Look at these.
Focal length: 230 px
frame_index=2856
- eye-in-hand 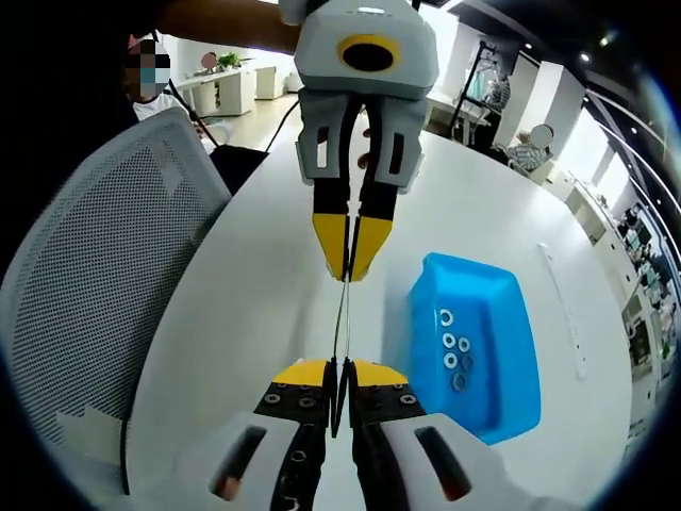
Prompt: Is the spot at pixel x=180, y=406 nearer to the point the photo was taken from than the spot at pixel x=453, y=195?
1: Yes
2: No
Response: 1

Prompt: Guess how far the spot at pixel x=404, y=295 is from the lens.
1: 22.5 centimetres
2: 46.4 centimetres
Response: 1

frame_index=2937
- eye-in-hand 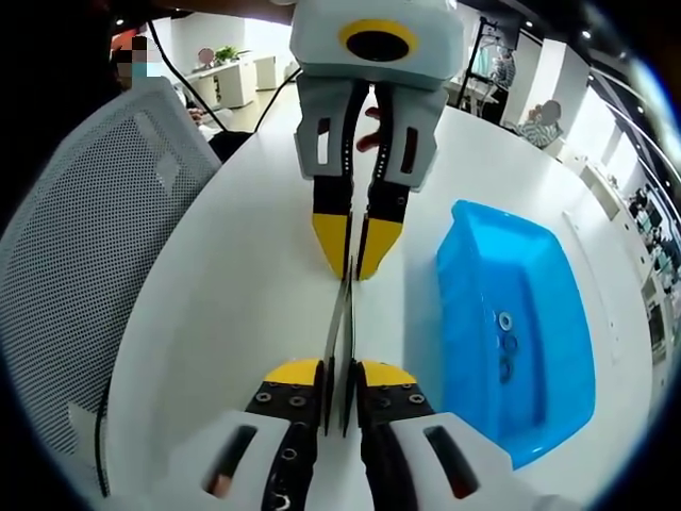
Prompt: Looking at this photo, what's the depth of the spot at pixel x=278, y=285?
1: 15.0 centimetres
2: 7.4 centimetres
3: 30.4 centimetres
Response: 1

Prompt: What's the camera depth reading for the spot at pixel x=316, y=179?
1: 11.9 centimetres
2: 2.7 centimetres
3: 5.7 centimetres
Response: 1

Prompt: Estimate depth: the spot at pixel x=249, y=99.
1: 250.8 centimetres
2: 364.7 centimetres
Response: 1

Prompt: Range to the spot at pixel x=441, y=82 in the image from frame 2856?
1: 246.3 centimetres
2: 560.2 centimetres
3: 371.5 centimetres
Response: 1

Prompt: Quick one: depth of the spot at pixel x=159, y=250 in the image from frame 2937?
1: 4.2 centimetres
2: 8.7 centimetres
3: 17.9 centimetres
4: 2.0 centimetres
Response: 3

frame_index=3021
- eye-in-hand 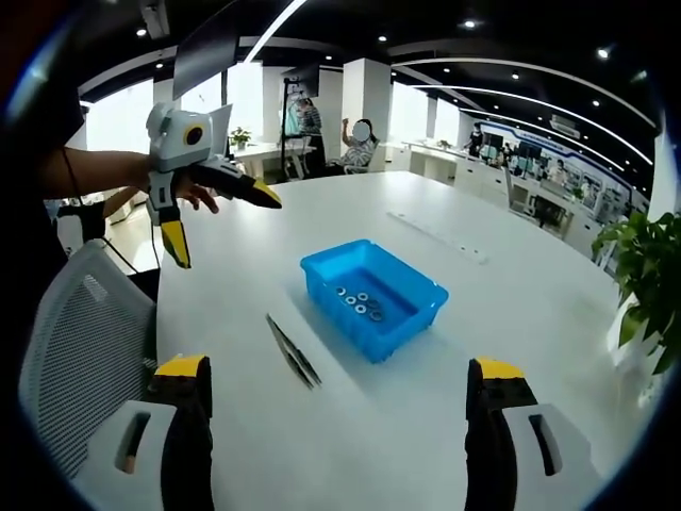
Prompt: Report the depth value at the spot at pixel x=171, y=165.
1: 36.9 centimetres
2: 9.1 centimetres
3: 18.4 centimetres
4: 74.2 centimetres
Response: 3

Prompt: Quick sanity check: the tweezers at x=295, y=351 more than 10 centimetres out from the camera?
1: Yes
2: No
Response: 1

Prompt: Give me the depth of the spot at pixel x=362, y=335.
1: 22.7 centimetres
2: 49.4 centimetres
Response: 1

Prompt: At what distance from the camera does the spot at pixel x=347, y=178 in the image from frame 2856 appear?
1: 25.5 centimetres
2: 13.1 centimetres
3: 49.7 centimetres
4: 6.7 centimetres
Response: 2

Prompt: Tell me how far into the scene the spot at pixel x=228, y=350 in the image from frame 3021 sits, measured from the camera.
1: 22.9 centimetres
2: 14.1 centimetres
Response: 1

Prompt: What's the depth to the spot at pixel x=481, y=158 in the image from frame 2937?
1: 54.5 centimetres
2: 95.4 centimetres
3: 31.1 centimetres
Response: 3

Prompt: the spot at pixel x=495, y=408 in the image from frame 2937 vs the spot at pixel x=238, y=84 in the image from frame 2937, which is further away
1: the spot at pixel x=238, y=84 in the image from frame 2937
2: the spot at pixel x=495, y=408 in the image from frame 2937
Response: 1

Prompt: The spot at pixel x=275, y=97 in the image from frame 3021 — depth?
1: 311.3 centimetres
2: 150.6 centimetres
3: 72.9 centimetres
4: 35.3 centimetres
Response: 1

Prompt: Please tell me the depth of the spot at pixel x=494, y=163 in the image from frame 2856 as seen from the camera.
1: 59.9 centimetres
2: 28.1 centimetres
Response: 1

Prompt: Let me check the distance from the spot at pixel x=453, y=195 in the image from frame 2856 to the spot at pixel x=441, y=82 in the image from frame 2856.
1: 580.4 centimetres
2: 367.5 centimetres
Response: 2

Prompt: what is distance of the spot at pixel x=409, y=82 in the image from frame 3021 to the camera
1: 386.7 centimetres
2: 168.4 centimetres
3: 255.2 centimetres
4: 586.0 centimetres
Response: 1

